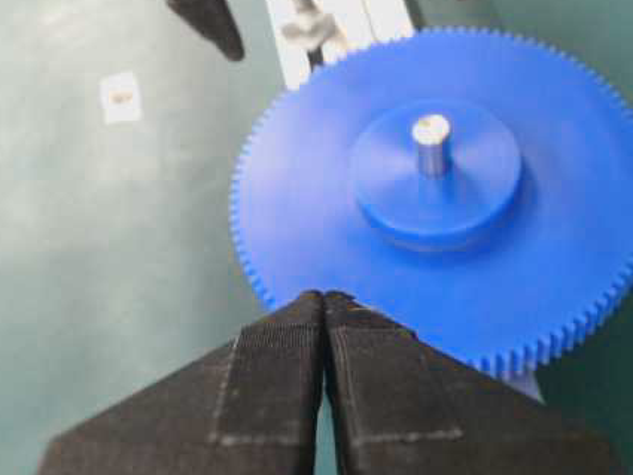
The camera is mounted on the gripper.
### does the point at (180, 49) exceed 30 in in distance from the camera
no

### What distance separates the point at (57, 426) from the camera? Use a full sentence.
The point at (57, 426) sits 0.366 m from the camera.

